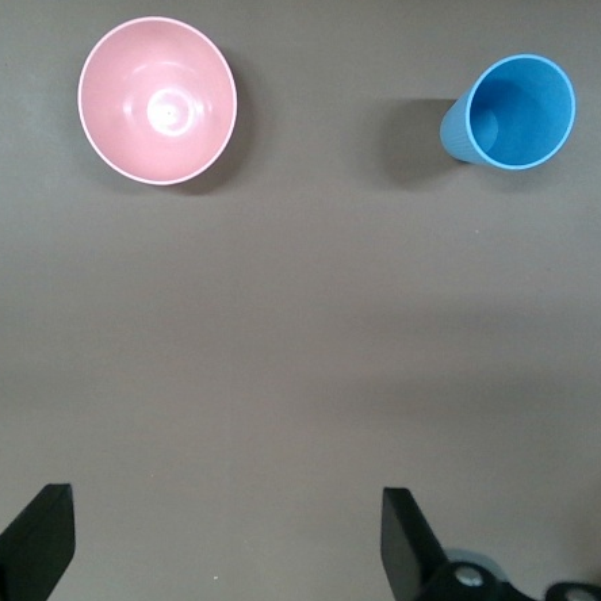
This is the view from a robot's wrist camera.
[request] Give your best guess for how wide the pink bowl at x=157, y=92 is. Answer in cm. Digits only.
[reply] 13.6
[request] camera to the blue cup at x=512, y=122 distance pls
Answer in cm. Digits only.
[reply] 47.0
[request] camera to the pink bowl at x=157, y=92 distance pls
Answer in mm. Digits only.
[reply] 481
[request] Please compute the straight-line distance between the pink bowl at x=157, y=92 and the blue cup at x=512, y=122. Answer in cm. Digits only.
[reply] 32.4
